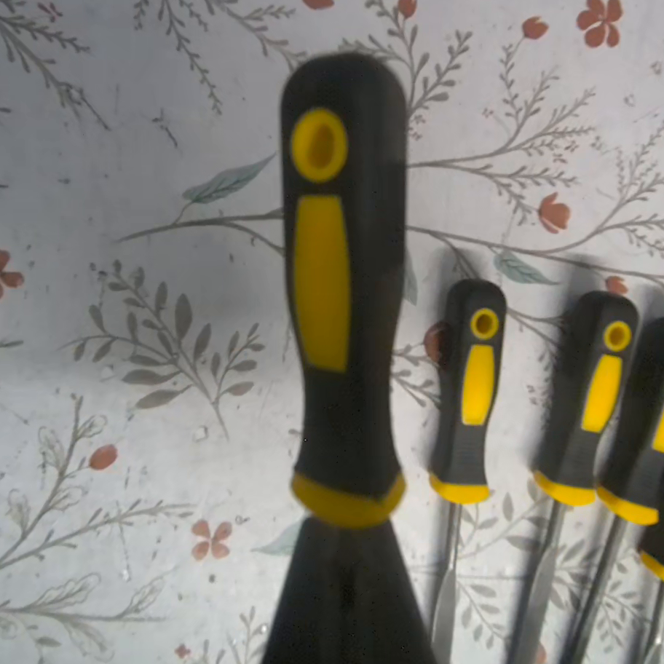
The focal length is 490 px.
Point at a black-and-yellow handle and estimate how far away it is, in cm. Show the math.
Position in the image: (473, 298)
Endpoints: (458, 503), (478, 279)
Apparent size = √((478 − 458)² + (503 − 279)²) = 225 px
True size ≈ 6.1 cm
Distance from the camera = focal length × true size ÷ apparent size = 490 × 6.1 ÷ 225 = 13.3 cm
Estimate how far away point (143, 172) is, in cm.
13.7
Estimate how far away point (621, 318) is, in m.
0.142
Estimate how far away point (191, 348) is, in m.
0.140
